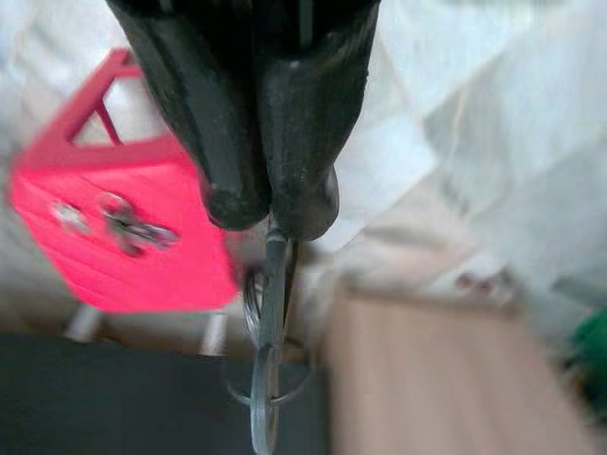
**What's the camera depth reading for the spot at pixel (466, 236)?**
Approx. 1058 mm

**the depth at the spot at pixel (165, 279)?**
Approx. 569 mm

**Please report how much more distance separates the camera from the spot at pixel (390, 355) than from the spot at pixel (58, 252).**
Approx. 434 mm

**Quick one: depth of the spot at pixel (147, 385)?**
Approx. 991 mm

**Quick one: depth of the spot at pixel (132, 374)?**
Approx. 1007 mm

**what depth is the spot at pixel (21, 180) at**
Approx. 471 mm

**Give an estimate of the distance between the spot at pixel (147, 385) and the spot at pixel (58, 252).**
Approx. 585 mm

